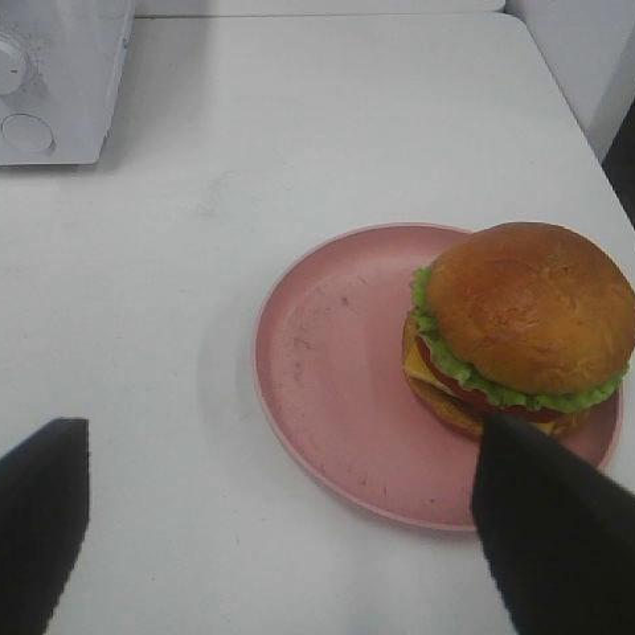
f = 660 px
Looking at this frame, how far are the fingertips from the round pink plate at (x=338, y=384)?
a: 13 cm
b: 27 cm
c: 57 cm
b

